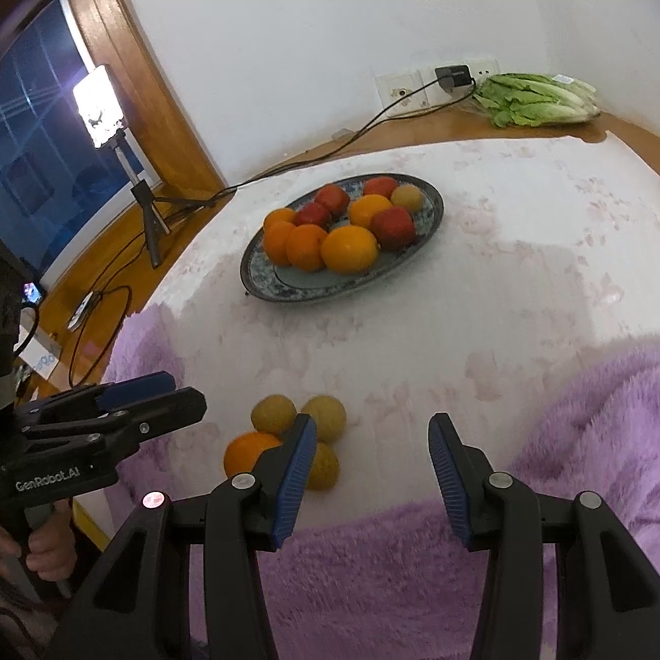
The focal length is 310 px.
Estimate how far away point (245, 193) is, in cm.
43.7
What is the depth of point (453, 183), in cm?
27.1
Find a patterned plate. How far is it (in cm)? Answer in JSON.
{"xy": [265, 280], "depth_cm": 24.0}
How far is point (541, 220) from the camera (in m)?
0.207
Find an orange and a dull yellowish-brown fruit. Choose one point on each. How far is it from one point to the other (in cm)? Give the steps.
Orange: at (242, 452), depth ≈ 13.4 cm
Dull yellowish-brown fruit: at (327, 411), depth ≈ 14.6 cm
Difference in the image plane ≈ 4.5 cm
Depth difference = 14.6 - 13.4 = 1.2 cm
Total distance = √(difference in the image plane² + depth difference²) = √(4.5² + 1.2²) = 4.7 cm
